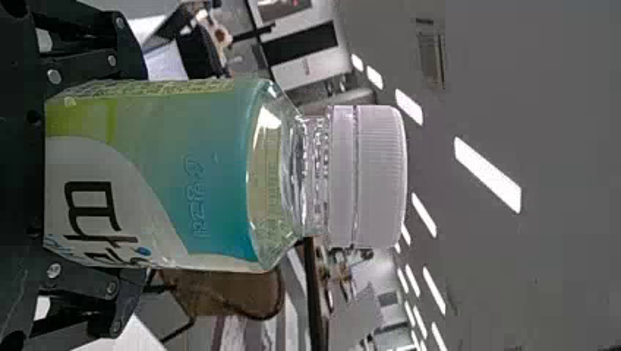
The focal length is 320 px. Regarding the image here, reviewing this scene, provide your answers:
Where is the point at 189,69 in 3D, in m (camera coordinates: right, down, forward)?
(-0.491, -0.426, 1.279)

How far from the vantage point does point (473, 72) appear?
3081 millimetres

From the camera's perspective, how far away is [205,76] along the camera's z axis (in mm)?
1304

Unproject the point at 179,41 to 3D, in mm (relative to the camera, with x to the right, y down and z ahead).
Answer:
(-515, -521, 1233)

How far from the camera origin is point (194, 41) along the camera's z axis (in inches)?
48.48

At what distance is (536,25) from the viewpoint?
6.946 ft

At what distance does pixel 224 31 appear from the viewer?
1727mm

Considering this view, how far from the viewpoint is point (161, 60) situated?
1.078 metres

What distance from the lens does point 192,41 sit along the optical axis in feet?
4.040

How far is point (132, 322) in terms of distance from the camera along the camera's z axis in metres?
0.480

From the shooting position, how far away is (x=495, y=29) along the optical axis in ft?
8.395
